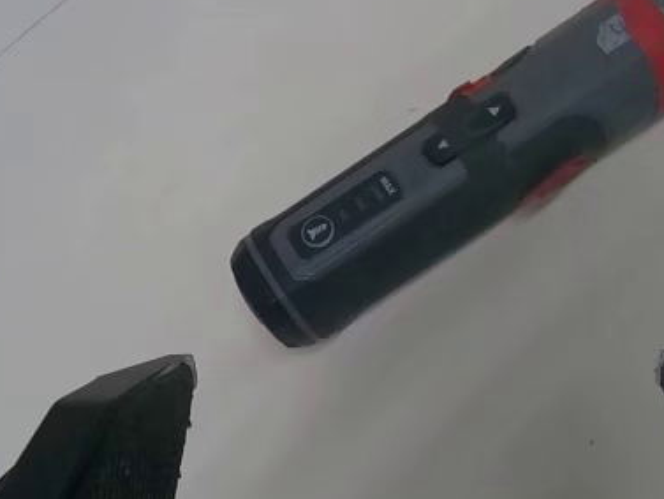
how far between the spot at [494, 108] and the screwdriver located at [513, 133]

0.3 inches

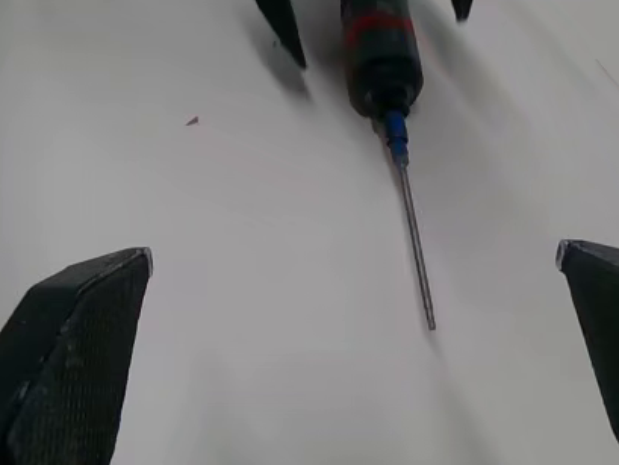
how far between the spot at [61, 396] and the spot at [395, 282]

7.4 inches

